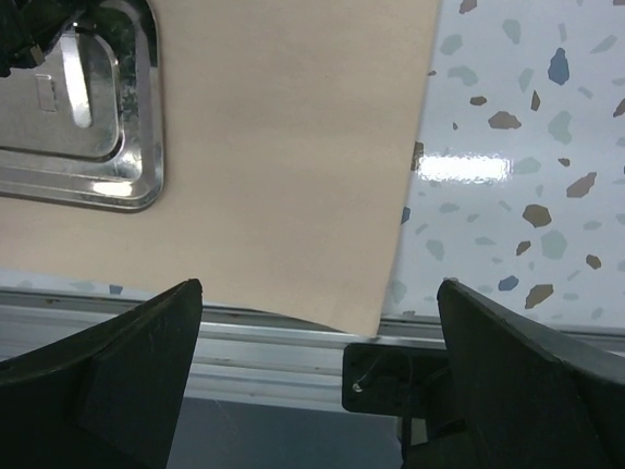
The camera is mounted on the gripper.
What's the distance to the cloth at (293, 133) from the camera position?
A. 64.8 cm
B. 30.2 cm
B
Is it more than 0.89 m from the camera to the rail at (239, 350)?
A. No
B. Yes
A
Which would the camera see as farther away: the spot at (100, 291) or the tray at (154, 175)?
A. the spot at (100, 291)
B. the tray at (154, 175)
A
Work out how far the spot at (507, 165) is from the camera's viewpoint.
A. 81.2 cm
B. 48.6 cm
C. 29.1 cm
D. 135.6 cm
C
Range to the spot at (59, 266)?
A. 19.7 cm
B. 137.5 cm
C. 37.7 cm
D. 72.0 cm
C
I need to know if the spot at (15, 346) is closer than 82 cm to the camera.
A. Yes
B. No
A
